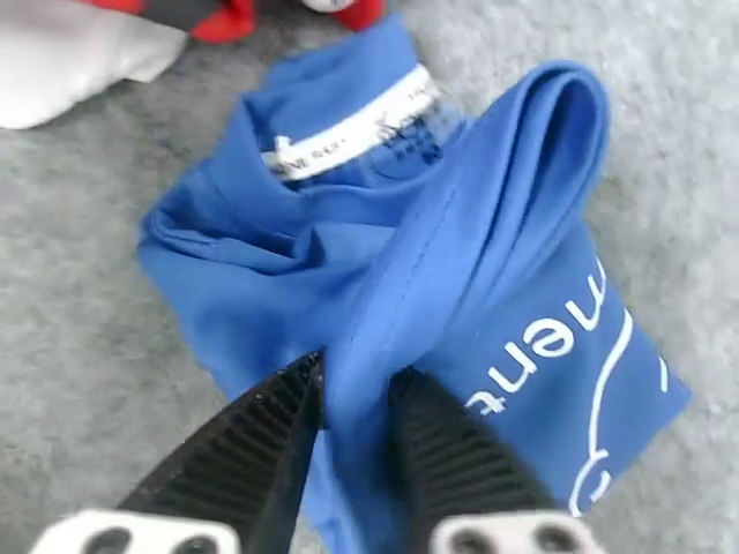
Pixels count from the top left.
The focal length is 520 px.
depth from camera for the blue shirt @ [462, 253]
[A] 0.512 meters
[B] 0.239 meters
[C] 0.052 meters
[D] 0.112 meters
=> D
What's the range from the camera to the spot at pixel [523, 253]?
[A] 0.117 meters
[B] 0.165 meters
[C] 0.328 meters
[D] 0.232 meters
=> A
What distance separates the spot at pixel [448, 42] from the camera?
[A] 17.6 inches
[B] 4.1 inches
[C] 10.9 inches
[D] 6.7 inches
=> D
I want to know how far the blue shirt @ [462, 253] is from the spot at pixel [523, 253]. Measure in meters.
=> 0.015 meters
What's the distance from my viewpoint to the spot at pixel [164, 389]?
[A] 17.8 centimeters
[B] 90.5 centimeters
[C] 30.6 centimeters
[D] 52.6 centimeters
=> A
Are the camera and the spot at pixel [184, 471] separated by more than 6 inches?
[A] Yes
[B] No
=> B
